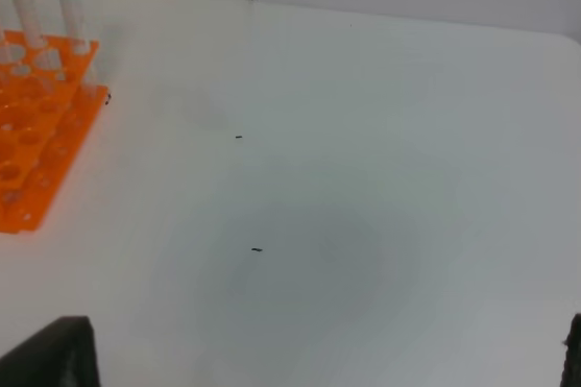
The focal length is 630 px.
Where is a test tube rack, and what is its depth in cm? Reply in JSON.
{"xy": [37, 113], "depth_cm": 47.6}
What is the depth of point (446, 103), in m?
0.609
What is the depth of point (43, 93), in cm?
49.1
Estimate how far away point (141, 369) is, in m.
0.398
